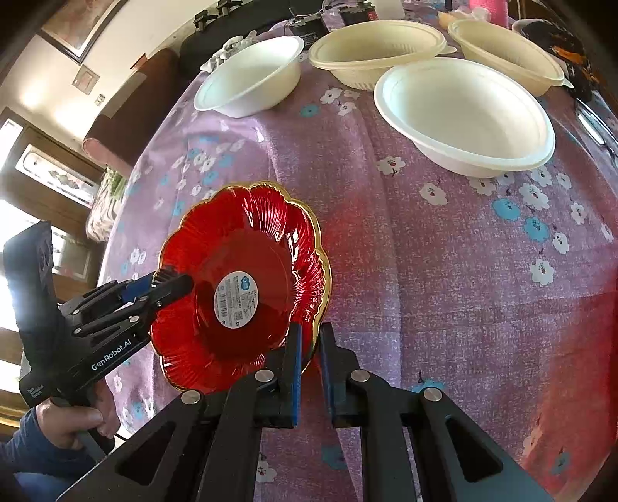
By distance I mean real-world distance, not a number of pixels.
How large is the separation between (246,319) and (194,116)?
383 millimetres

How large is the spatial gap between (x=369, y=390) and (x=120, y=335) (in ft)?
0.445

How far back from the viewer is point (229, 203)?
0.585 ft

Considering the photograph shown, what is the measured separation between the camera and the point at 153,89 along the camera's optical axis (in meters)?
0.950

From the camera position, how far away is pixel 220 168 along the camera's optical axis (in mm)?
235

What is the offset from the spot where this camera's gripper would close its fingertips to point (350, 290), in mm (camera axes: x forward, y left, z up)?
(12, -27, 22)

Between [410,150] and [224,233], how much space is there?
0.165 m

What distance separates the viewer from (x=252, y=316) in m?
0.162

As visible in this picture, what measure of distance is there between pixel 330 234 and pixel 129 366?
0.894ft

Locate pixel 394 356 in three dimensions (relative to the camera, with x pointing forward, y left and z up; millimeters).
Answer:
(120, -50, -51)

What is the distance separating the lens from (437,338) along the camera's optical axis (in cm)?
11.4

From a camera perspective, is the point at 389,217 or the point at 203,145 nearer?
the point at 389,217

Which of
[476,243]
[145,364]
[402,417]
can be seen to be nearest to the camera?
[402,417]

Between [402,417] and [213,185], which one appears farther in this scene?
[213,185]

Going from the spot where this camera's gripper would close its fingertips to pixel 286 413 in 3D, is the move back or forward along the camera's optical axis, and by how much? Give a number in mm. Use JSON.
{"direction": "back", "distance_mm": 64}

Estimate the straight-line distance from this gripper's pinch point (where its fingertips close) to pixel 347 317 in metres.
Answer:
0.026

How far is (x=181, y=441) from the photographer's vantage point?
0.046m

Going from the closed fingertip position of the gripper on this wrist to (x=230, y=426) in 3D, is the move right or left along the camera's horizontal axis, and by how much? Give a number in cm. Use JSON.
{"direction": "left", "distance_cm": 2.2}

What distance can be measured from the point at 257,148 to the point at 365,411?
23.8 cm

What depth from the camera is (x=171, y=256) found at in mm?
190

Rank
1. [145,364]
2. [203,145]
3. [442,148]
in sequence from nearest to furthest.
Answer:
[442,148] → [145,364] → [203,145]

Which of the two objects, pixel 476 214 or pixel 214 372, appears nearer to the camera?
pixel 476 214

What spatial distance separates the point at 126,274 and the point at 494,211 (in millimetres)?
405

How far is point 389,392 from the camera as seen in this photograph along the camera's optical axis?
0.068 metres

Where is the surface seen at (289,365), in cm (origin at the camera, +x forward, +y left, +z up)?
(8.7, 0.6, -3.8)

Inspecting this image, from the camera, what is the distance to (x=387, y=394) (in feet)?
0.222

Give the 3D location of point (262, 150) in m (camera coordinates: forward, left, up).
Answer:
(0.215, 0.043, 0.117)
